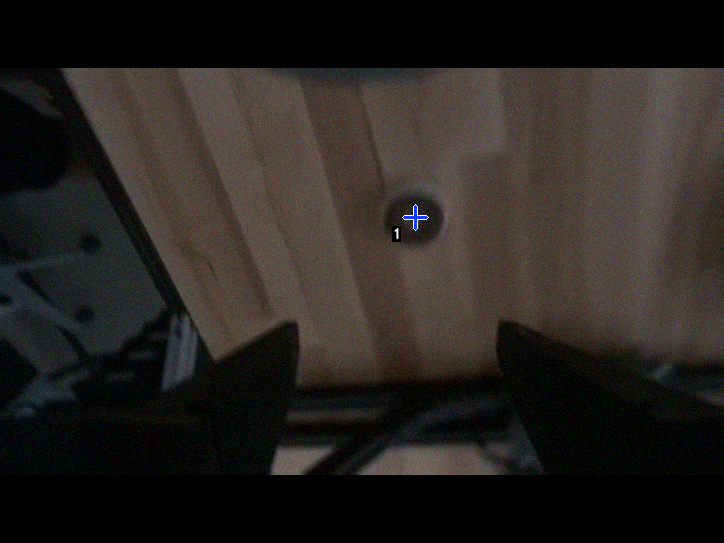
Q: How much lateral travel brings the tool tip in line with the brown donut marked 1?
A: For the brown donut marked 1: 2.3 cm right.
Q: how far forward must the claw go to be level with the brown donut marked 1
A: Close to 17.3 cm.
